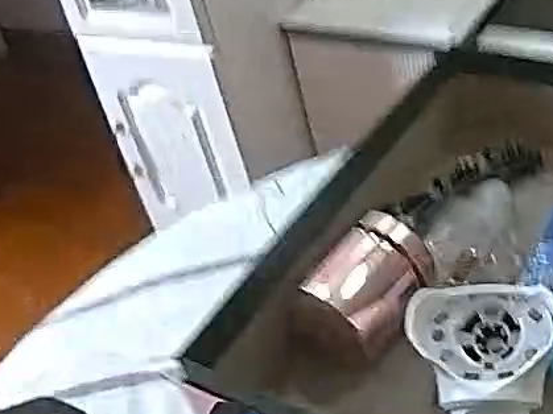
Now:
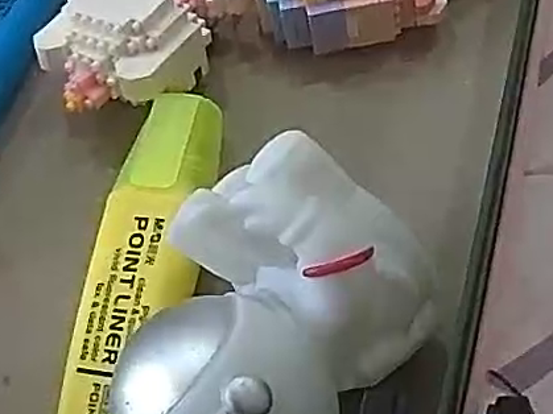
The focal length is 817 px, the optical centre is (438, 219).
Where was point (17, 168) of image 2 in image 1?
out of view
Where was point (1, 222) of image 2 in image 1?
out of view
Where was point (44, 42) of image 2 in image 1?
out of view
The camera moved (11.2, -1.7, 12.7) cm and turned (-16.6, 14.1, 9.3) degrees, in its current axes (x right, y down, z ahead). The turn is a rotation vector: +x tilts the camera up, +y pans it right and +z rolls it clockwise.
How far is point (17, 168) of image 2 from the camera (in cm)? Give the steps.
In image 1: out of view, so can't triangulate
Estimated depth ≈ 20.2 cm
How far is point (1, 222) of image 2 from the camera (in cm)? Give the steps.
In image 1: out of view, so can't triangulate
Estimated depth ≈ 19.3 cm
